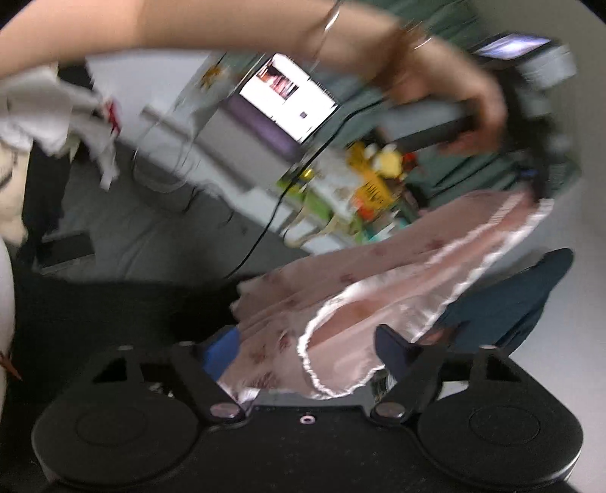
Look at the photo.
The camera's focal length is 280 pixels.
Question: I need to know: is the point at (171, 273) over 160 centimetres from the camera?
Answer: no

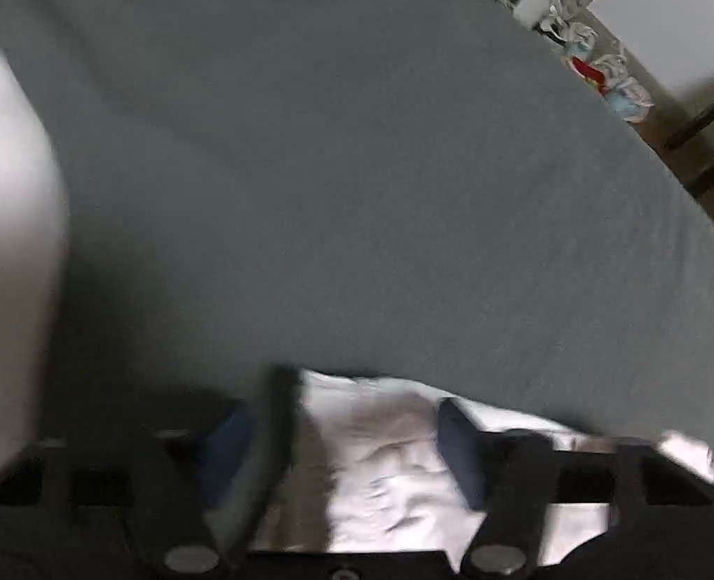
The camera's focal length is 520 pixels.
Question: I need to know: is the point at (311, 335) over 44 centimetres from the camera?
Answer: no

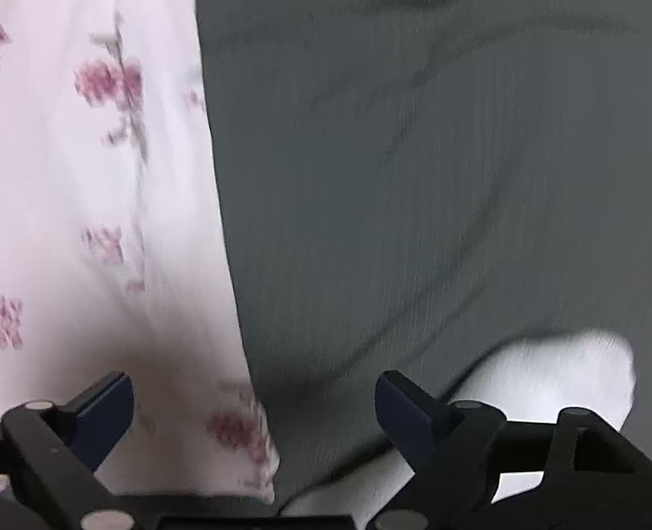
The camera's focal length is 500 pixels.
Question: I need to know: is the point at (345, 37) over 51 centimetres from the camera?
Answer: no

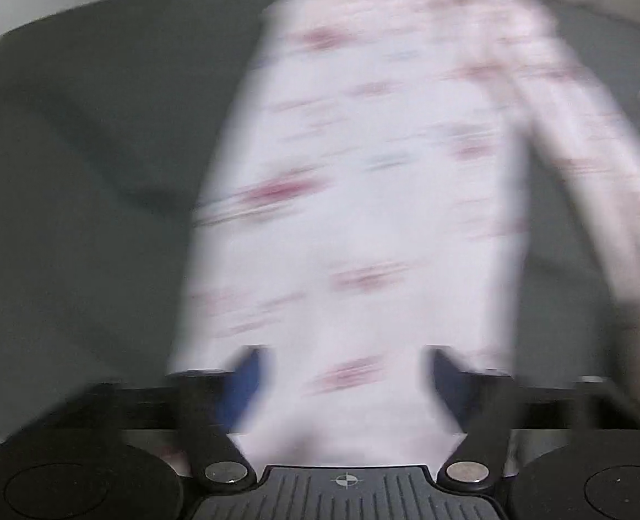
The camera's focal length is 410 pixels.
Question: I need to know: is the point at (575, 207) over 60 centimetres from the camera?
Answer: no

